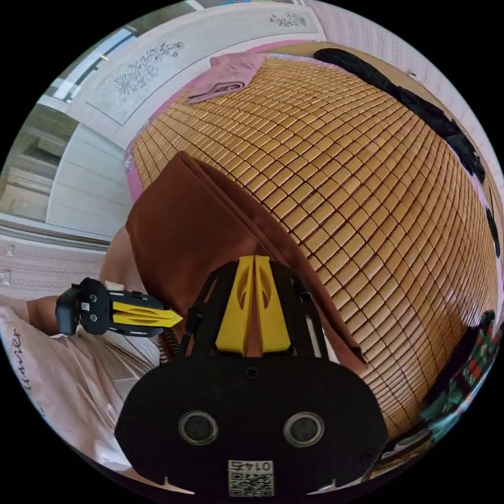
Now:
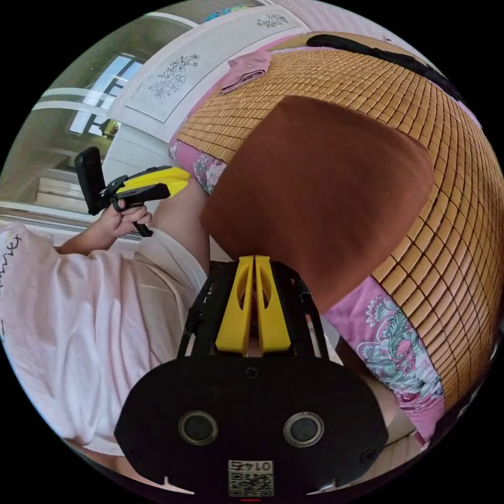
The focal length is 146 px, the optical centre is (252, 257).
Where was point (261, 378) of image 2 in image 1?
on the gripper
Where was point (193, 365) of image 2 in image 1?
on the gripper
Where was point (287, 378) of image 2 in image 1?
on the gripper
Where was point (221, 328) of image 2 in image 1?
on the gripper
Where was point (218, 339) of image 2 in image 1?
on the gripper
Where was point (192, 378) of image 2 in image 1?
on the gripper
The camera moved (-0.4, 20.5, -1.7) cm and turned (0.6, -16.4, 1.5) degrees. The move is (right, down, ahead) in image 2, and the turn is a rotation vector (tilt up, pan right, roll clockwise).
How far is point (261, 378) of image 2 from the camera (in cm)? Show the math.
In image 1: it moves with the camera, so can't triangulate
Depth by eye: about 4.2 cm
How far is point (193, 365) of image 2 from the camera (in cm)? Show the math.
In image 1: it moves with the camera, so can't triangulate
Depth by eye: about 4.5 cm
